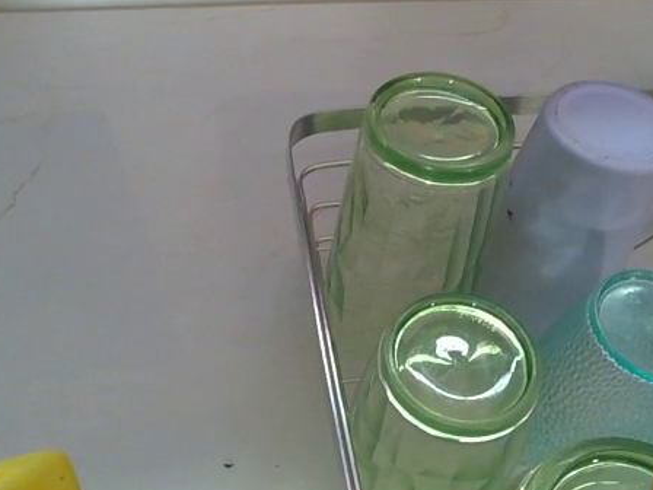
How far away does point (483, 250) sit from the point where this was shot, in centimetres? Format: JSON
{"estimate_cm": 26.2}
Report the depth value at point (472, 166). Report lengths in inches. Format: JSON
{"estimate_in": 8.6}
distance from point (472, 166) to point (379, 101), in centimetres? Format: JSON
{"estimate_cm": 4.7}
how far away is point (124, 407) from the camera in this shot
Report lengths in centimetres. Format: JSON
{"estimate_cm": 31.6}
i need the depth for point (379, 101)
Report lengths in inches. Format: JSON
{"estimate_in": 9.1}
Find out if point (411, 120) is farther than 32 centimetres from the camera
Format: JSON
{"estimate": false}
